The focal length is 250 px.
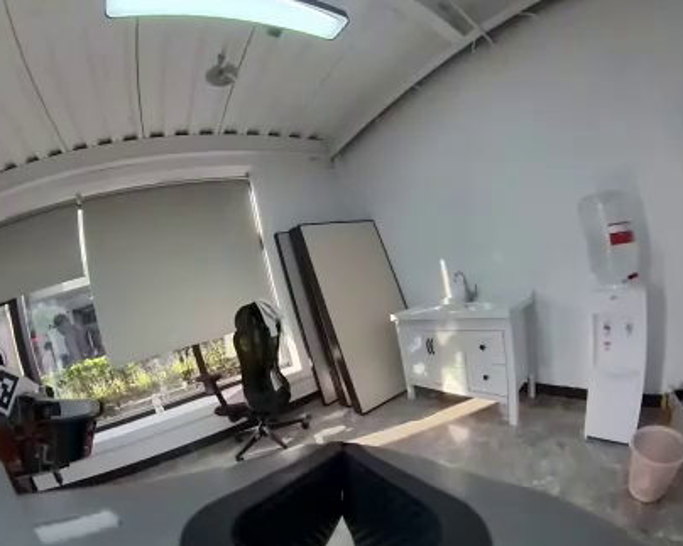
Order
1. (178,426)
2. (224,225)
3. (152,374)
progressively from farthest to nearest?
(224,225) > (152,374) > (178,426)

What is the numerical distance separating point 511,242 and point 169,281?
299.8 centimetres

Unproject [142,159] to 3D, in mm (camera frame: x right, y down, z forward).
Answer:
(-1883, -1154, 2090)

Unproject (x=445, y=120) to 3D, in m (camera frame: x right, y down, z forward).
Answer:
(0.869, -1.340, 2.023)

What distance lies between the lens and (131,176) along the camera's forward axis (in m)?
2.07

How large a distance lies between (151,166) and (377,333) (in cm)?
278.4

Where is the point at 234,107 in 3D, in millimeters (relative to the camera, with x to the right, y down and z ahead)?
(-991, -1575, 2181)

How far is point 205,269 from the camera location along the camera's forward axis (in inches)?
97.23

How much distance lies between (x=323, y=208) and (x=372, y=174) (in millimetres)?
695

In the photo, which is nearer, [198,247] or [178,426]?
[178,426]

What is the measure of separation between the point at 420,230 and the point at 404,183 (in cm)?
50.5

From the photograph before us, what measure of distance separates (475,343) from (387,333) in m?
1.01

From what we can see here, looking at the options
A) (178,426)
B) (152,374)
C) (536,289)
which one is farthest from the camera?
(152,374)

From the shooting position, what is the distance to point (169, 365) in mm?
2191

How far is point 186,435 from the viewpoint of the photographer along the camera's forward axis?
6.120ft

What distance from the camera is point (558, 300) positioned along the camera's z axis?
57.48 inches

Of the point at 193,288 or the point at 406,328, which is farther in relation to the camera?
the point at 193,288

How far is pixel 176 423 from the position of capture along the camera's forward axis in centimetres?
184.7

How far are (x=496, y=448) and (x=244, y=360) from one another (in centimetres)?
176.6

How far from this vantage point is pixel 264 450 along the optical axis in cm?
172.1

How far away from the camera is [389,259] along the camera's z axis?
2.83 m

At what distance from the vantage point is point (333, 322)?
2.25 meters

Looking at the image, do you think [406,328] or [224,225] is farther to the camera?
[224,225]
